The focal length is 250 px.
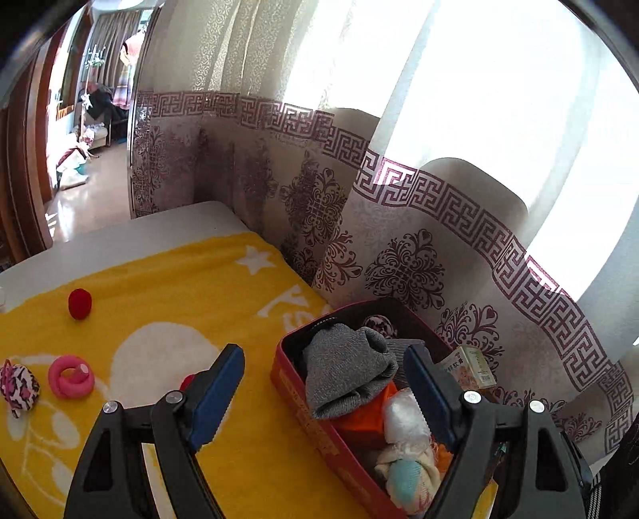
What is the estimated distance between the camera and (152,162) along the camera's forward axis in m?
0.365

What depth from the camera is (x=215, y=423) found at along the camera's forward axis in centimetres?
7.3

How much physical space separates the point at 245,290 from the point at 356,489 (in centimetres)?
27.5

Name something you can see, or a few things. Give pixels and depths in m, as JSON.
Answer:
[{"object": "grey knit", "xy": [344, 371], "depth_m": 0.160}]

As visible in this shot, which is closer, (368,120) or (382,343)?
(382,343)

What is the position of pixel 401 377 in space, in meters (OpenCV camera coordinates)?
(0.073, 0.091, 0.210)

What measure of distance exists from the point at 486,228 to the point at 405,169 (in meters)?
0.124

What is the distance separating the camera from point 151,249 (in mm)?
335

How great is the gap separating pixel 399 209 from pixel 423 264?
0.316 ft

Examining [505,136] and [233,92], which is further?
[233,92]

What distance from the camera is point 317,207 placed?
406 mm

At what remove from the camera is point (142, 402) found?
6.73 inches

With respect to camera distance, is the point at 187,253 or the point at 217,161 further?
the point at 217,161

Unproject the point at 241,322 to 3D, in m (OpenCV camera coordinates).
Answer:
(-0.099, 0.050, 0.284)

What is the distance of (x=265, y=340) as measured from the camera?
0.905ft

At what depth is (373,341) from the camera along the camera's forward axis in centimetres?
18.5

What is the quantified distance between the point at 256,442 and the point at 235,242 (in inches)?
11.84

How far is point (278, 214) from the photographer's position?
41.7 cm
